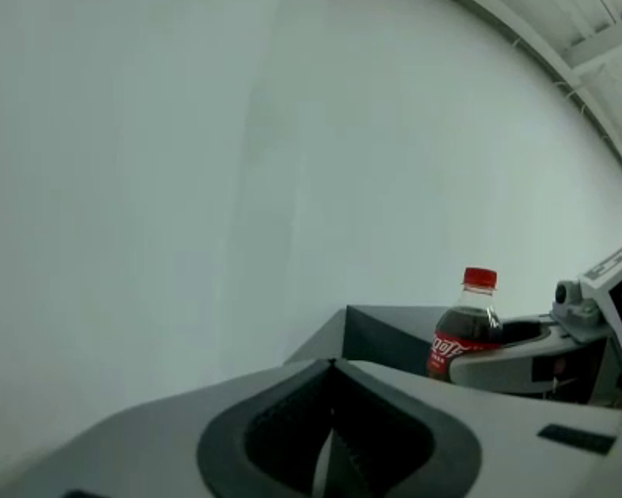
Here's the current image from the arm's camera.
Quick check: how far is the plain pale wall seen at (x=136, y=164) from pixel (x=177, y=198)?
133 millimeters
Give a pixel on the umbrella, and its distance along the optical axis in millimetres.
umbrella not visible
